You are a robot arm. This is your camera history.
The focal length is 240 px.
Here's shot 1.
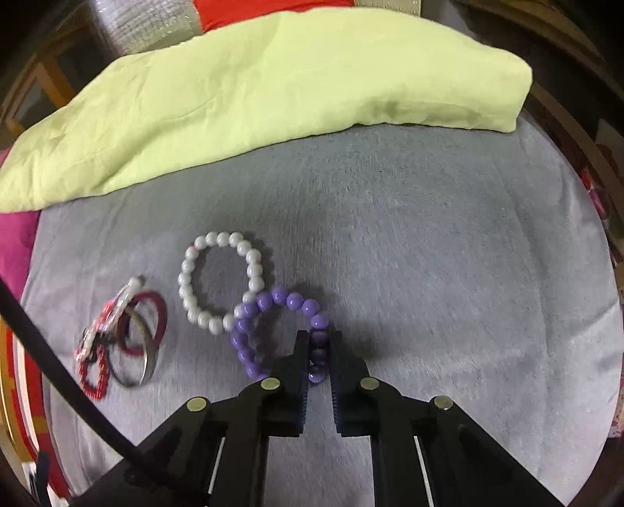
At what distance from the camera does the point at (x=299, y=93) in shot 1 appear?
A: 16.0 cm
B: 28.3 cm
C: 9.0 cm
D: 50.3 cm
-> A
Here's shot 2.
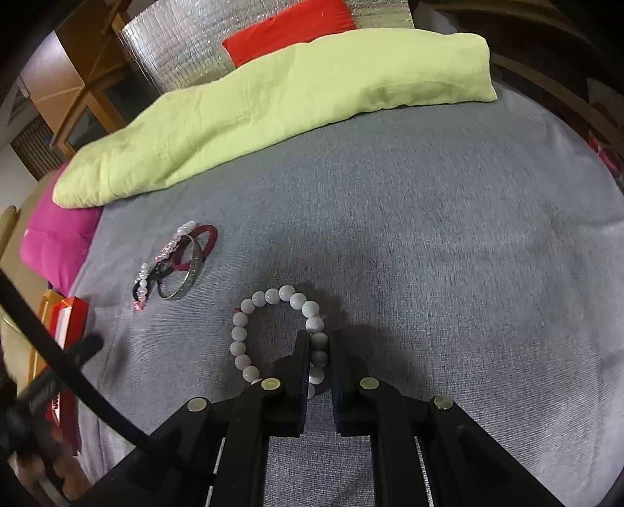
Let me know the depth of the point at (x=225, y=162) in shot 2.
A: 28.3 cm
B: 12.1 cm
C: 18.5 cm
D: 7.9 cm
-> A
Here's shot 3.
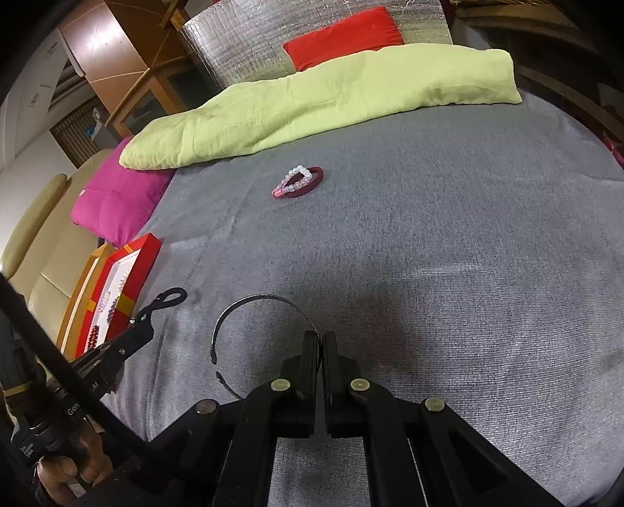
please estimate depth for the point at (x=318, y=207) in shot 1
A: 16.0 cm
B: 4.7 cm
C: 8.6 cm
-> A
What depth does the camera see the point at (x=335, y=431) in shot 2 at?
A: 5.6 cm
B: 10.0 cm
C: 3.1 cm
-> B
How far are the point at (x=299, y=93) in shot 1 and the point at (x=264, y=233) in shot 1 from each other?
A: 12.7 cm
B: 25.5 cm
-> A
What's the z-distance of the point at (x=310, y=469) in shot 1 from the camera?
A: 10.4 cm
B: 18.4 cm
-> A
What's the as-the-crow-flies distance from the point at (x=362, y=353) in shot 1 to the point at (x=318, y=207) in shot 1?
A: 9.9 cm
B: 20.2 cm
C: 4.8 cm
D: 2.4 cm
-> A
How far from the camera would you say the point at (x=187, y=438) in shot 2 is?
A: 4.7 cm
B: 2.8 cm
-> A
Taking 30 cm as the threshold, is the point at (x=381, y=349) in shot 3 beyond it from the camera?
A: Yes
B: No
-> B
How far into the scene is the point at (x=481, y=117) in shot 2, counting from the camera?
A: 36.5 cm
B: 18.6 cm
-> B
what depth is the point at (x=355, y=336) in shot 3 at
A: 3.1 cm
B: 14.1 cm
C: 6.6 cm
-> B
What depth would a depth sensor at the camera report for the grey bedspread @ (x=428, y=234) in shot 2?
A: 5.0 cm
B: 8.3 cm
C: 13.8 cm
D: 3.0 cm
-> C
